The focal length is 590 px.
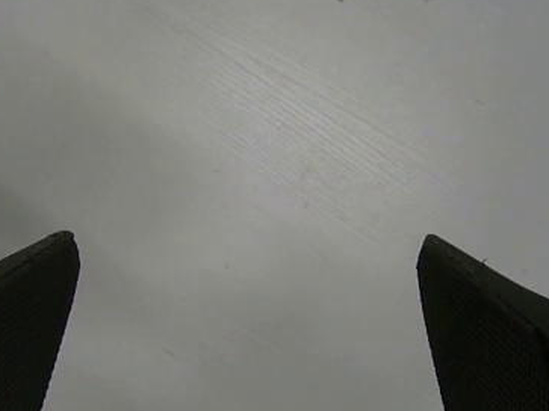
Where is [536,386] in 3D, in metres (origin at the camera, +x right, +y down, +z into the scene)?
(0.037, 0.025, 0.084)

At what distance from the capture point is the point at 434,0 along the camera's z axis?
19.68 inches

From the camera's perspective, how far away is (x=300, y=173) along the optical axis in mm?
487

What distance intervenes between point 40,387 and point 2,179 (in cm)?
40.9

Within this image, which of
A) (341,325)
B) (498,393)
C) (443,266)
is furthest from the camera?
(341,325)

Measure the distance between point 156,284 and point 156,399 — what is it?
8.9cm

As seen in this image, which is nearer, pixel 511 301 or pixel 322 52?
pixel 511 301

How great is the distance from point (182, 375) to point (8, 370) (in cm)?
37.6

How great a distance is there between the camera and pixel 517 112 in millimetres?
488

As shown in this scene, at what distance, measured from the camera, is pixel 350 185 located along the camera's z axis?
1.591 ft

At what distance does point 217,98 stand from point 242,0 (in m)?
0.090

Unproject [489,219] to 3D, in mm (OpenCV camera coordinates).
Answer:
(174, 11, 480)

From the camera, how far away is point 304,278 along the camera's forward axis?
47.8 cm

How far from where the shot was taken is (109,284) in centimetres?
48.0

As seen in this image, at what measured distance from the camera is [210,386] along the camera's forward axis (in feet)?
1.544

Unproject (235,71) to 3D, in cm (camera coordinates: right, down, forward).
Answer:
(-3.3, -11.3, 49.6)

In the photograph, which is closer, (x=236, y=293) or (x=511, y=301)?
(x=511, y=301)

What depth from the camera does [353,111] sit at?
0.491m

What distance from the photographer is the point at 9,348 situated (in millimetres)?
111

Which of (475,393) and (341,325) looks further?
(341,325)

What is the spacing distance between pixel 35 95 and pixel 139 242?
0.155m

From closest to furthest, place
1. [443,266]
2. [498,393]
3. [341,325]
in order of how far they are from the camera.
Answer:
[498,393]
[443,266]
[341,325]

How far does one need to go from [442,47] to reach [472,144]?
0.283ft
